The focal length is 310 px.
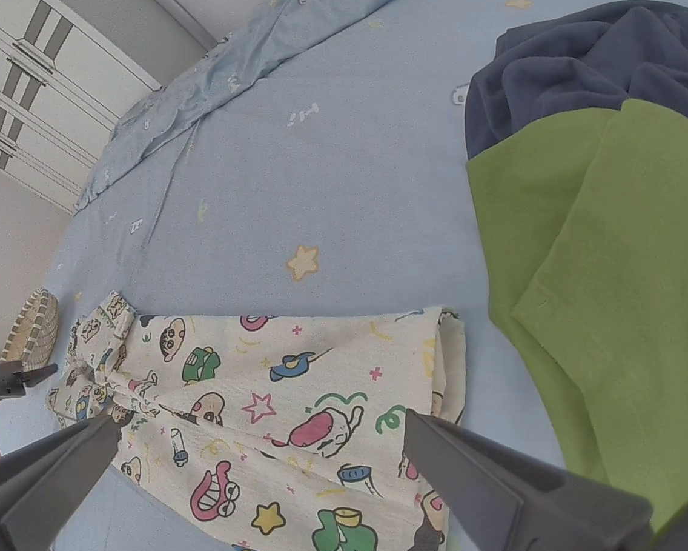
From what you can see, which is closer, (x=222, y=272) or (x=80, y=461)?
(x=80, y=461)

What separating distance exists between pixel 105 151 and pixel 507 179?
4.201ft

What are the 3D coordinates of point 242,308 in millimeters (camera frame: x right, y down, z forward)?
(-98, 33, 295)

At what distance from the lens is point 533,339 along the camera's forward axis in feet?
0.49

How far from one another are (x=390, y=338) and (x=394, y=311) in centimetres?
3.8

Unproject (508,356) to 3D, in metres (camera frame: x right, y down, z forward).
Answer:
(0.100, 0.047, 0.183)

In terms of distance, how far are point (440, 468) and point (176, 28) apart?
1.87m

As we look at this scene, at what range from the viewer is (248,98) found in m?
0.53

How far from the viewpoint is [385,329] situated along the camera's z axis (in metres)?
0.20

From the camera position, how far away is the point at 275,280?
292 millimetres

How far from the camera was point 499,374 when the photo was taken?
180 millimetres

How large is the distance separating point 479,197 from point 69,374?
1.809 ft

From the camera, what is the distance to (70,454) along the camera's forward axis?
5.0 centimetres

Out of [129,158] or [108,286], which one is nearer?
[108,286]

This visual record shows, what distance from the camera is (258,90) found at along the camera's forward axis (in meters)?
0.53

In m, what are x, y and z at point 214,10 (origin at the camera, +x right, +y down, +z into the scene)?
(-0.561, -1.342, 1.173)

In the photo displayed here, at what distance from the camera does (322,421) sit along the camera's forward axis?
198 mm

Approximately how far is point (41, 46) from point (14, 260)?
180.1cm

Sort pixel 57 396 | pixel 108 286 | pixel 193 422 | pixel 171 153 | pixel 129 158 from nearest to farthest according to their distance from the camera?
pixel 193 422, pixel 57 396, pixel 108 286, pixel 171 153, pixel 129 158

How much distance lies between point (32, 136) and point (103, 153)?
934 mm

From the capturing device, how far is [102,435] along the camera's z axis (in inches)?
2.60

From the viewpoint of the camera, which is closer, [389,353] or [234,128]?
[389,353]

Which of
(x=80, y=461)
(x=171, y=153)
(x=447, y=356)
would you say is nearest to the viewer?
(x=80, y=461)
